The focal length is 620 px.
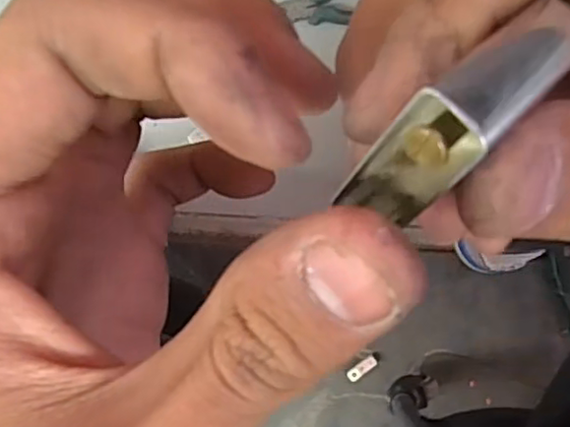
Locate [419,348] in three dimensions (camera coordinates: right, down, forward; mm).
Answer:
(152, 152, 688)

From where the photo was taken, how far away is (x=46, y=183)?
0.105 meters

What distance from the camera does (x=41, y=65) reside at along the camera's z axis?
0.294 feet

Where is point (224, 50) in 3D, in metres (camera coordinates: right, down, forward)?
(-0.008, -0.022, 0.085)

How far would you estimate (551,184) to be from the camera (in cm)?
8.9

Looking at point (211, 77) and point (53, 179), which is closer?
point (211, 77)

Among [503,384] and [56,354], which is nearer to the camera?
[56,354]

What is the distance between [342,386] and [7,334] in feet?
2.090

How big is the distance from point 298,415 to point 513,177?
26.22 inches

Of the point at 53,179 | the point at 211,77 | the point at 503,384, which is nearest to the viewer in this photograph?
the point at 211,77

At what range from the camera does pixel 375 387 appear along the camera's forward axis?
2.269ft

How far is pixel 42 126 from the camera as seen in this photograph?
0.305 ft

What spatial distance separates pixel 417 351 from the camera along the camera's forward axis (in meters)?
0.688

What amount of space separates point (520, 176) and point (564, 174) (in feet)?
0.040

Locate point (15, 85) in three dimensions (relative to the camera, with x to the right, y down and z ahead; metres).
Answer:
(-0.039, -0.018, 0.089)

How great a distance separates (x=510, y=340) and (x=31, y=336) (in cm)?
66.7

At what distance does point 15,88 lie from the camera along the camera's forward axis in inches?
3.53

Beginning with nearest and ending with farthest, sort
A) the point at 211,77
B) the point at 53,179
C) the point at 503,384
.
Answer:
the point at 211,77 → the point at 53,179 → the point at 503,384

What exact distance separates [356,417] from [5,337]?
2.138ft

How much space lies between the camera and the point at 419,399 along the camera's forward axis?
25.23 inches

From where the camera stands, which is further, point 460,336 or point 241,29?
point 460,336

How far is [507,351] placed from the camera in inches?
26.97

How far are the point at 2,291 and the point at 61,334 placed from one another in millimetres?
11
